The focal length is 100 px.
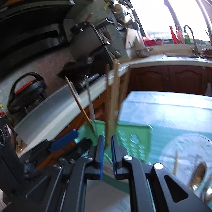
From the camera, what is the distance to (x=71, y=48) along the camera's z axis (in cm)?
97.4

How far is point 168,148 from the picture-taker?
9.04 inches

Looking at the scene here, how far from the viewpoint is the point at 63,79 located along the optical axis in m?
0.976

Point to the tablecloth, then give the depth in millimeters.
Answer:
[179,114], 311 millimeters

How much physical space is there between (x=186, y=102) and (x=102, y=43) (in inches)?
30.51

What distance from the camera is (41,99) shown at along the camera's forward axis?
50.4 cm

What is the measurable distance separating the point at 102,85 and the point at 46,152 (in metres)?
0.508

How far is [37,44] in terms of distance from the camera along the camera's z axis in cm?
66.0

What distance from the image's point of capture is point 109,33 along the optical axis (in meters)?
0.915

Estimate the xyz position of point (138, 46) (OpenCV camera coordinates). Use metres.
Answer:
(0.413, -0.767, 1.064)

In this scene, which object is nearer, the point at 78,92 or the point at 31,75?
the point at 31,75

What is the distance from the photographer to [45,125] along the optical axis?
15.74 inches

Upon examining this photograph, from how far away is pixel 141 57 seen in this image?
40.80 inches

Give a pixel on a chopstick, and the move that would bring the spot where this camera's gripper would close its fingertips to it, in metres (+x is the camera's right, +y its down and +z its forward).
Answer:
[176,164], offset (0.182, 0.104, 0.052)

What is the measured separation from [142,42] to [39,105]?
1.364 metres

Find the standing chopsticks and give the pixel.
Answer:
(113, 101)

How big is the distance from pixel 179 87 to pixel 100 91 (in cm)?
69.6

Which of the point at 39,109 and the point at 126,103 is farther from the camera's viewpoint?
the point at 126,103

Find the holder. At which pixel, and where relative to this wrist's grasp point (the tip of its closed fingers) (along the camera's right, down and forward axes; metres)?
(132,138), offset (0.048, 0.017, 0.049)

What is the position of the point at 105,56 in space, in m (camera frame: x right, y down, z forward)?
(-0.001, -0.447, 0.830)
